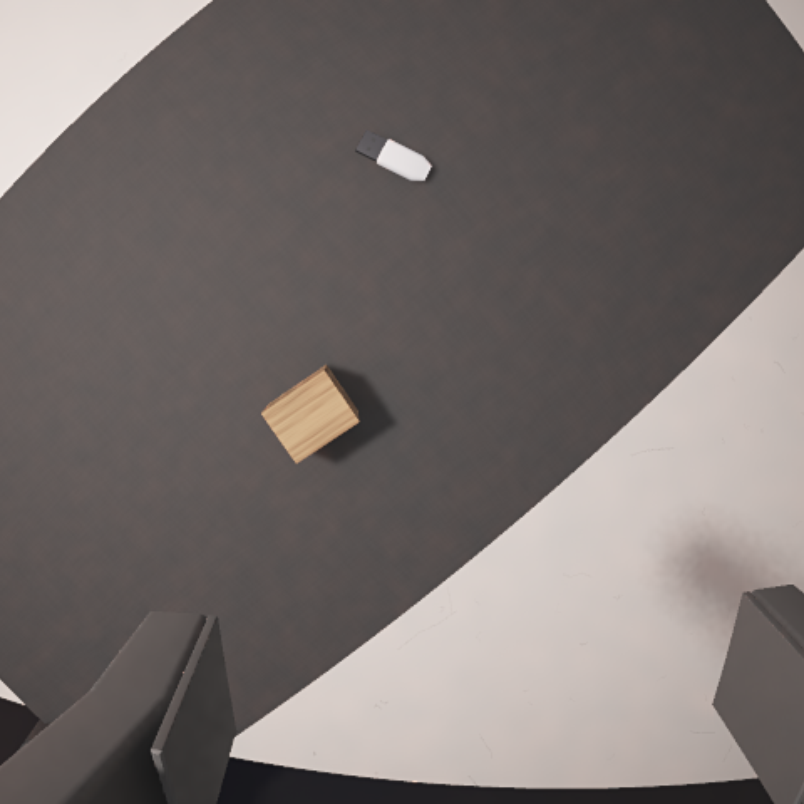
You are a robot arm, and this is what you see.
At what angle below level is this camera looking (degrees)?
81 deg
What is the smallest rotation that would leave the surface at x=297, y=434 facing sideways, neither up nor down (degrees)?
90 deg
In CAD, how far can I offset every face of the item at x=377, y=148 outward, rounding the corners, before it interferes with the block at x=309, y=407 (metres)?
0.101 m
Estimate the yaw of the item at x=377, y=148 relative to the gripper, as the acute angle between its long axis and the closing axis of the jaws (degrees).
28 deg
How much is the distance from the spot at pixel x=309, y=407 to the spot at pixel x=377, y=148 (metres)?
0.131 m
